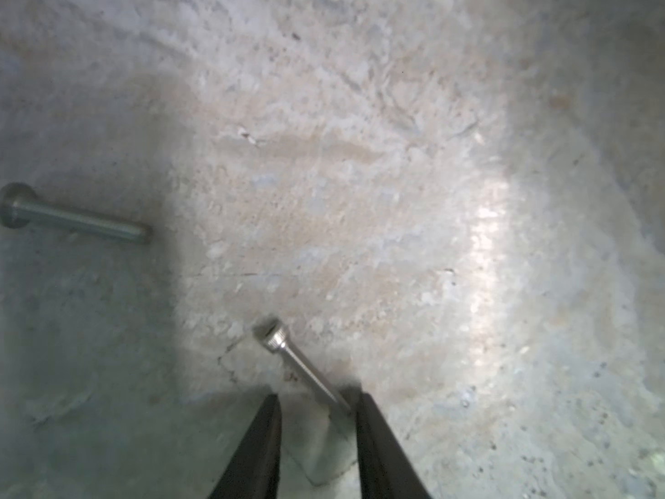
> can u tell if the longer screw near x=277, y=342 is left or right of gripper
Relative to the gripper, the longer screw near x=277, y=342 is on the left.
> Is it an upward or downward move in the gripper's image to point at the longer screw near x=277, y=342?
For pointing at the longer screw near x=277, y=342, the required shift in the wrist image is up.
